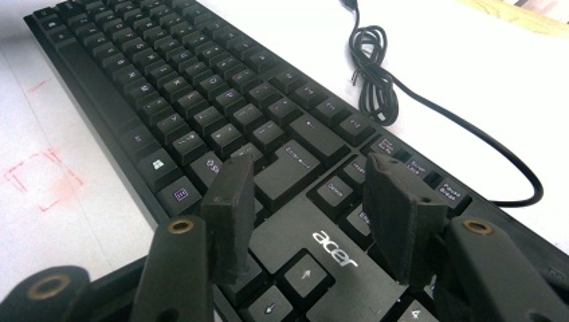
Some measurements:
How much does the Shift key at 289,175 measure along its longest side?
36mm
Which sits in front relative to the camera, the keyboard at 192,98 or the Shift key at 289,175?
the Shift key
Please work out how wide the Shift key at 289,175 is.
19mm
